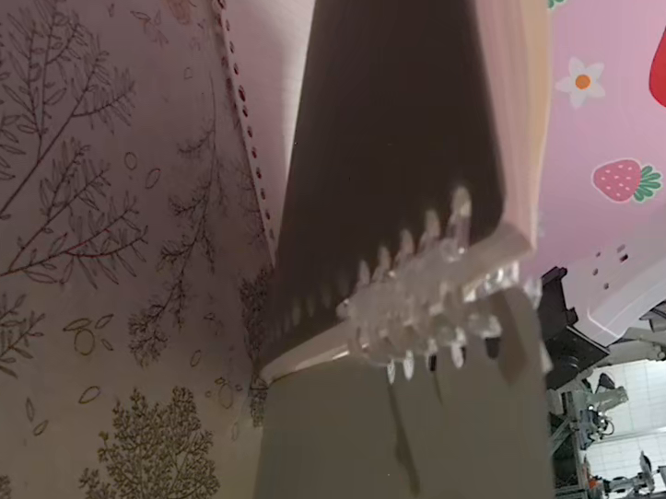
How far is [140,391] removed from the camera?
0.212 metres

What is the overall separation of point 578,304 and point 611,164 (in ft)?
1.056

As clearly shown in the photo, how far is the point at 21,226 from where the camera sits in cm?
18.3

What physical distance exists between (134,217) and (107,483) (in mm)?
75

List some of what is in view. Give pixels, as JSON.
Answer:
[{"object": "binding", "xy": [426, 295]}]

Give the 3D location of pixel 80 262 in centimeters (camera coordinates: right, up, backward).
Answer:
(-6.7, -0.3, -20.0)

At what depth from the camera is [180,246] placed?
0.241 metres

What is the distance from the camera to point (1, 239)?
0.579ft

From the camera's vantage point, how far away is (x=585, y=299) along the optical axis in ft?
1.628

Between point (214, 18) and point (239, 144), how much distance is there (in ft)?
0.174

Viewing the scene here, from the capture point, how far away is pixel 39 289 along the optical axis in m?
0.185

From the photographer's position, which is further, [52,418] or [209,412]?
[209,412]

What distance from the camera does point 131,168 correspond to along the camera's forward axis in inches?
8.87

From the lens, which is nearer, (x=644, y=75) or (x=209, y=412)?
(x=209, y=412)

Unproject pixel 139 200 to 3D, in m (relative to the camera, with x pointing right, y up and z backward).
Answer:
(-0.059, 0.016, -0.226)

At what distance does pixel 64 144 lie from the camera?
200 millimetres

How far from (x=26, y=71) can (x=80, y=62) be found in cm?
2.1
